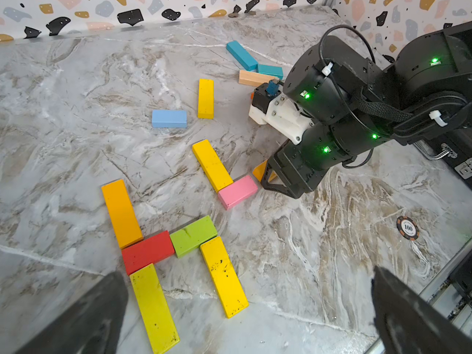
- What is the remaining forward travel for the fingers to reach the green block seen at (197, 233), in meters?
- 0.192m ahead.
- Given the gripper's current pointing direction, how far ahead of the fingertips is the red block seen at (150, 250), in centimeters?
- I'd say 16.6cm.
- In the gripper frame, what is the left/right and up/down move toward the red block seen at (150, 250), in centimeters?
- Shift 12.6cm left and 17.5cm down.
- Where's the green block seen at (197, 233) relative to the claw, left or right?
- From what I can see, left.
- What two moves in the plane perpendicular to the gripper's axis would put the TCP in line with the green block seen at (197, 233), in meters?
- The gripper should go 0.070m left and 0.174m down.
